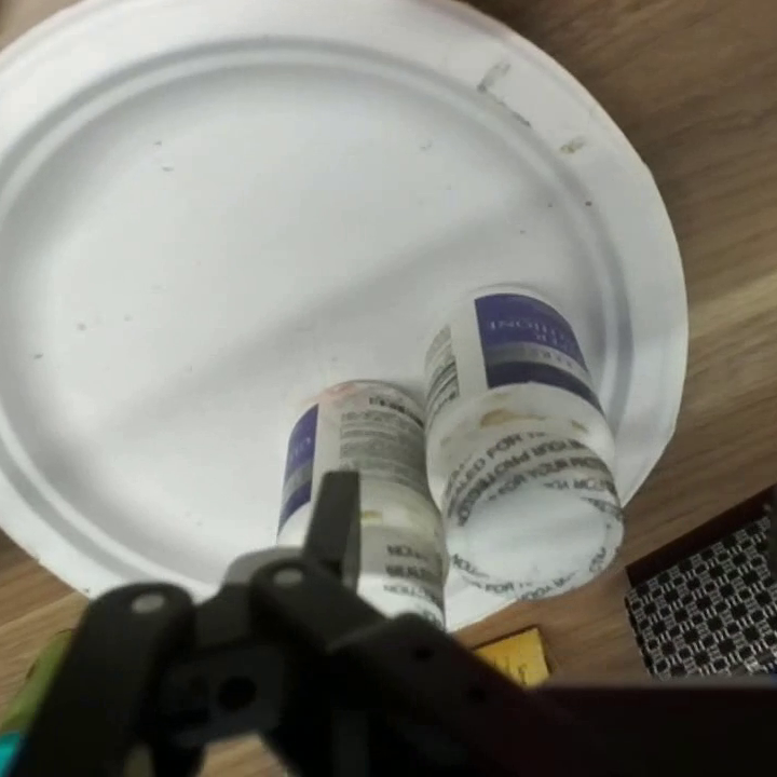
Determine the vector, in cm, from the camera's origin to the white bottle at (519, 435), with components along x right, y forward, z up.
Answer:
2.2, 17.5, -0.9
